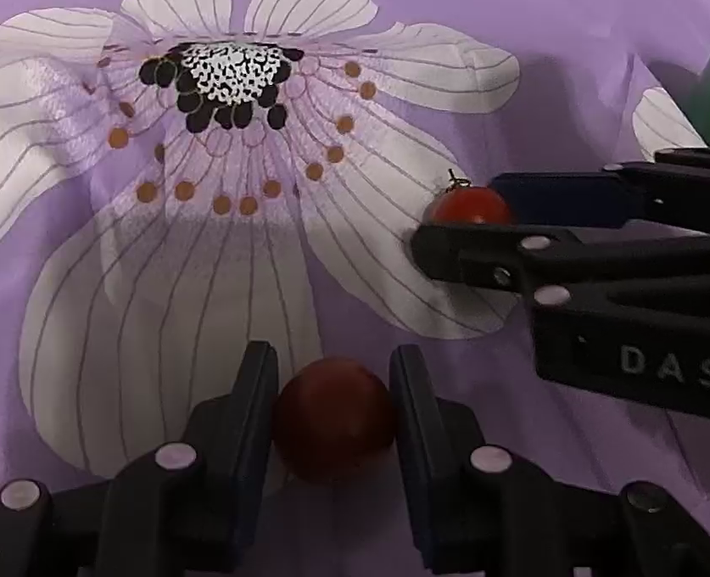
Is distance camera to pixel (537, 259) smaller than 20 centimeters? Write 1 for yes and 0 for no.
1
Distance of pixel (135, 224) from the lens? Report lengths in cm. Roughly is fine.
13 centimeters
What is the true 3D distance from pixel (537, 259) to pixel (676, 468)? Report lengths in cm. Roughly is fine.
11 centimeters
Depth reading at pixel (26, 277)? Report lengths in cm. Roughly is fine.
10 centimeters
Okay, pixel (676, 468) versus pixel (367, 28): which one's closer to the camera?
Pixel (676, 468)
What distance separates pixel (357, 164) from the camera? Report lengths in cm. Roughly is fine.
17 centimeters
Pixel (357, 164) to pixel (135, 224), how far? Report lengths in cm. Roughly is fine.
7 centimeters
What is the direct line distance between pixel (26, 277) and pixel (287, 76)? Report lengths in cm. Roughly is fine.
10 centimeters
